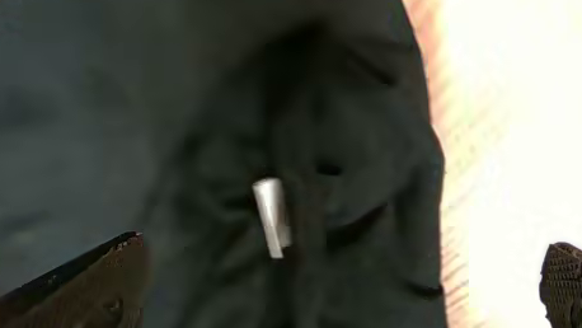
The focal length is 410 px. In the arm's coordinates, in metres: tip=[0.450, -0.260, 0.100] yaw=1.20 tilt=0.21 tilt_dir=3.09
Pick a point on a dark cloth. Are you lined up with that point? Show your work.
Dark cloth: pixel (175, 73)
Going straight down, the gripper lands at: (360, 125)
Gap right in the picture ≈ -0.088 m
Gap up in the picture ≈ 0.023 m
Picture right, in the arm's axes = (cos(yaw), sin(yaw)) = (cos(1.20), sin(1.20)) = (0.362, 0.932)
Picture up, in the arm's axes = (-sin(yaw), cos(yaw)) = (-0.932, 0.362)
Move = gap right · picture right + gap up · picture up = -0.088 · (0.362, 0.932) + 0.023 · (-0.932, 0.362) = (-0.053, -0.074) m
Goal = tip + move = (0.450, -0.260) + (-0.053, -0.074) = (0.397, -0.334) m
Distance to move = √((-0.053)² + (-0.074)²) = 0.091 m
Lined up (within 0.02 m)? 0.091 ≥ 0.02, so no
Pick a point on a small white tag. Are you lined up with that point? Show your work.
Small white tag: pixel (268, 193)
Going straight down, the gripper lands at: (360, 125)
Gap right in the picture ≈ -0.045 m
Gap up in the picture ≈ -0.038 m
Picture right, in the arm's axes = (cos(yaw), sin(yaw)) = (cos(1.20), sin(1.20)) = (0.362, 0.932)
Picture up, in the arm's axes = (-sin(yaw), cos(yaw)) = (-0.932, 0.362)
Move = gap right · picture right + gap up · picture up = -0.045 · (0.362, 0.932) + (-0.038) · (-0.932, 0.362) = (0.019, -0.056) m
Goal = tip + move = (0.450, -0.260) + (0.019, -0.056) = (0.469, -0.316) m
Distance to move = √(0.019² + (-0.056)²) = 0.059 m
Lined up (within 0.02 m)? 0.059 ≥ 0.02, so no
